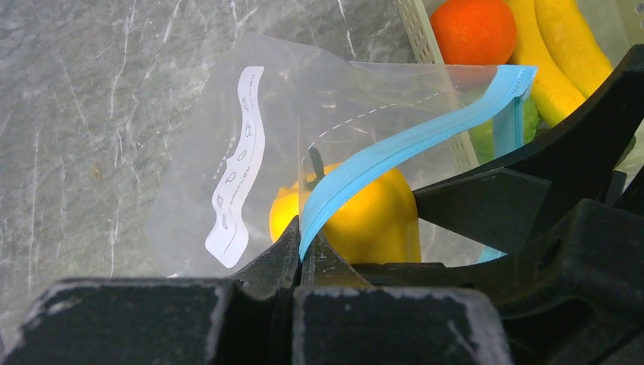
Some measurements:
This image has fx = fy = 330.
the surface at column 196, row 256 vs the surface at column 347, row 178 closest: the surface at column 347, row 178
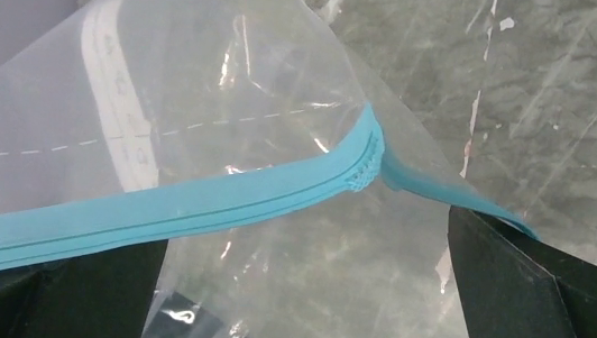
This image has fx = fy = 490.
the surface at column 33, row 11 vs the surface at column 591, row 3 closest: the surface at column 591, row 3
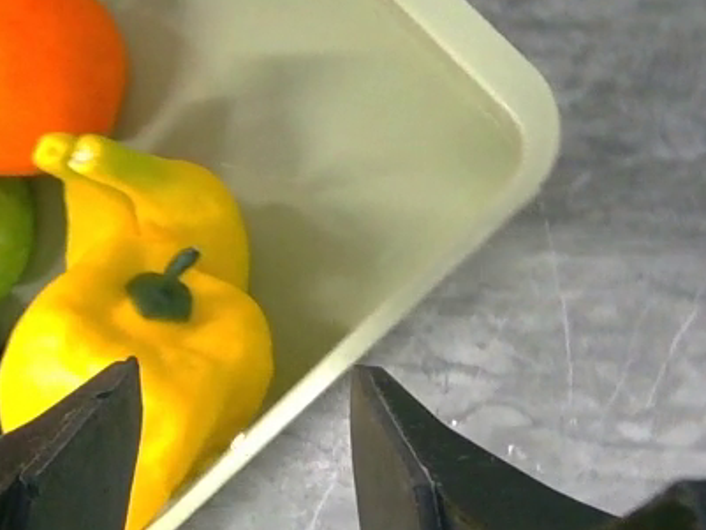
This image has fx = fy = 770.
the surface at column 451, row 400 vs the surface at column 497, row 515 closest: the surface at column 497, row 515
